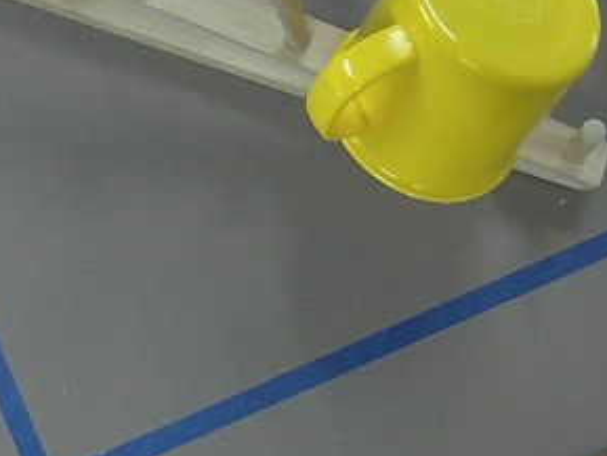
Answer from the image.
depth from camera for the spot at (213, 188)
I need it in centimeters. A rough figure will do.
41 cm.

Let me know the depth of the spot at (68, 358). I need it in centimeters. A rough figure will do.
40 cm.

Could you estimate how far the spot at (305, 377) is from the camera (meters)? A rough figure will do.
0.39 m.

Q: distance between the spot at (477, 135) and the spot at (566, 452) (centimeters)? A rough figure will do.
15 cm.

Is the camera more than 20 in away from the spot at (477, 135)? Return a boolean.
False

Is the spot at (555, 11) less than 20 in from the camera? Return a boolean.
True

